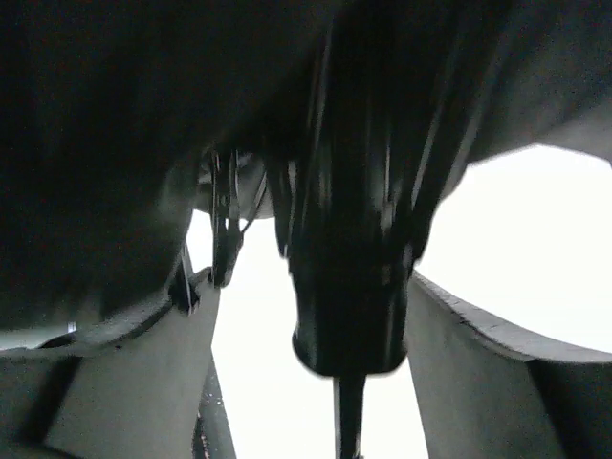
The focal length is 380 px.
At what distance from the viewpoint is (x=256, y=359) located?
0.386 m

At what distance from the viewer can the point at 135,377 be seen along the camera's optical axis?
7.9cm

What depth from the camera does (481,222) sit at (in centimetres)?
40.9

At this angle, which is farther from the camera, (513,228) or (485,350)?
(513,228)

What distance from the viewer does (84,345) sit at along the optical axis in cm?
7.4

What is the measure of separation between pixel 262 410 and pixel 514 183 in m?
0.367

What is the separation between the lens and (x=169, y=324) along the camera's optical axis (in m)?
0.097

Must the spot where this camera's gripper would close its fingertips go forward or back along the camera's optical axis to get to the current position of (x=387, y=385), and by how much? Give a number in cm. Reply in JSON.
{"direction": "forward", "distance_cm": 19.6}

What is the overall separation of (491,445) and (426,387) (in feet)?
0.120

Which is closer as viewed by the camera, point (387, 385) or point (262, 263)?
point (387, 385)

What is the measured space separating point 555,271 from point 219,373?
1.161 ft

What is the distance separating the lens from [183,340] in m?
0.107

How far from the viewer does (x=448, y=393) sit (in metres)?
0.095

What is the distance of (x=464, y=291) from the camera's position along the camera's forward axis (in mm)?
374

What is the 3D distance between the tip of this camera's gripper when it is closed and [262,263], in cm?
30.1

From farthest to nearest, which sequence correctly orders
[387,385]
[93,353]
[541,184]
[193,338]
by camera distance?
[541,184], [387,385], [193,338], [93,353]

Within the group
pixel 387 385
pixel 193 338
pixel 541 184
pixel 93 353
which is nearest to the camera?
pixel 93 353

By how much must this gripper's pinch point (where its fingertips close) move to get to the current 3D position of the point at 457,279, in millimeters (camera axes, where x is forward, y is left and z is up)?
(233, -152, -32)

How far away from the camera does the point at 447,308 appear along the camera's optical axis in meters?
0.098

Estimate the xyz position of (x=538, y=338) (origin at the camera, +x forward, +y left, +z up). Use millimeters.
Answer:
(80, -50, -23)

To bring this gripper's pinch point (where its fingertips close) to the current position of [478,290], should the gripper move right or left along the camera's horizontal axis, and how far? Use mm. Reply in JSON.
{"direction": "right", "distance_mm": 169}

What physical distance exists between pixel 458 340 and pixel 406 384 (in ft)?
0.934

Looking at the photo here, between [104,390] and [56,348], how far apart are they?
1.4 centimetres

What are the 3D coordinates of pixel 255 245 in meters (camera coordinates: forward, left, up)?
(0.461, 0.067, -0.016)

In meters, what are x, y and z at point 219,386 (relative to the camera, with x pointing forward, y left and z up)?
(0.381, 0.093, -0.159)

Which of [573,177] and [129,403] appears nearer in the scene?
[129,403]

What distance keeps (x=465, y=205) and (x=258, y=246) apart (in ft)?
0.810
